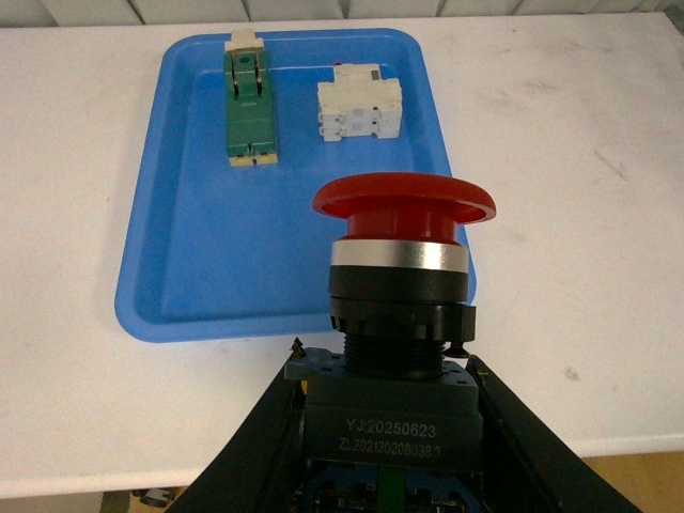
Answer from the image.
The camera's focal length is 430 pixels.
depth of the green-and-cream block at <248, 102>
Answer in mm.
389mm
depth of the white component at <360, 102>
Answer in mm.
382mm
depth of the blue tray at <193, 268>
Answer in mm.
345mm
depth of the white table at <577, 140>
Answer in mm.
418mm
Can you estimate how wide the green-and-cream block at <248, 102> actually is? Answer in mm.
41mm
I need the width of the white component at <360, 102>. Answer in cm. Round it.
7cm
